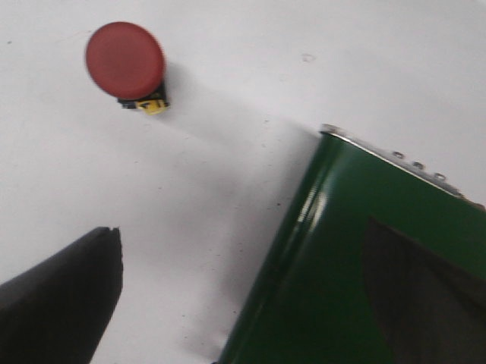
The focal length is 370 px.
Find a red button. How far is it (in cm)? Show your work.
Pixel: (125, 62)
Opposite edges: (96, 31), (154, 89)
Apparent span = sqrt((154 - 96)^2 + (89 - 31)^2) = 82 px
True span ≈ 3.9 cm
Distance = focal length * true span / apparent span = 370 * 3.9 / 82 = 17.6 cm
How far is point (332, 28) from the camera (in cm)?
27.3
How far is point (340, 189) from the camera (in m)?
0.206
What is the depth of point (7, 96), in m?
0.250
